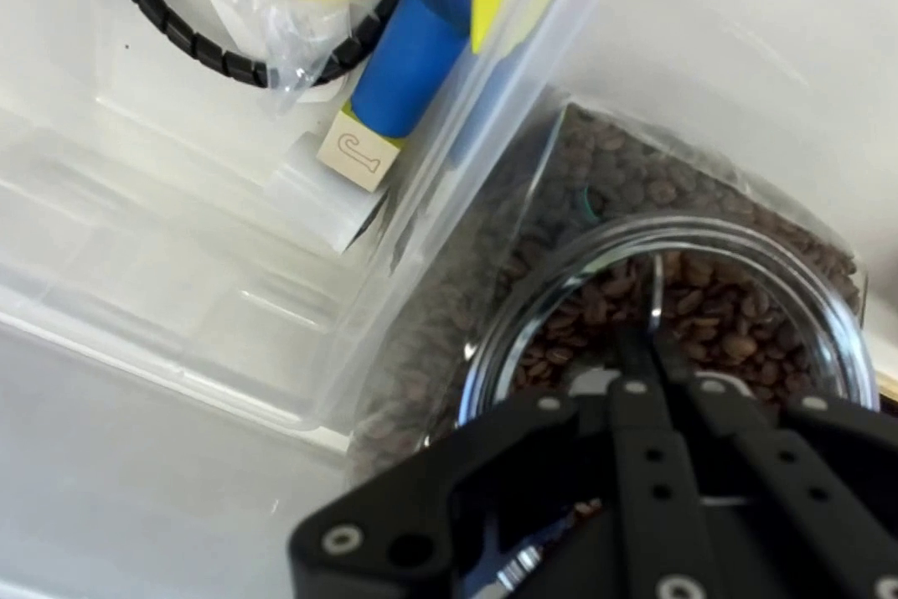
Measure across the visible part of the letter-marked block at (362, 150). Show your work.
Actual size ≈ 2.9 cm
Endpoints: (329, 130), (389, 167)
Size in the image = sqrt((389 - 329)^2 + (167 - 130)^2) = 70 px
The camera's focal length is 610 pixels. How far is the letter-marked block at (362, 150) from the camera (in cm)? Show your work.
Depth = focal length * actual size / size in the image = 610 * 2.9 / 70 = 25.3 cm
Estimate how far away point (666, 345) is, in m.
0.15
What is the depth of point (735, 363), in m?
0.21
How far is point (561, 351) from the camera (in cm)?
20.0
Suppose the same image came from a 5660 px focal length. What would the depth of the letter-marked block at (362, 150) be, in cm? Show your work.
Depth = focal length * actual size / size in the image = 5660 * 2.9 / 70 = 234.5 cm
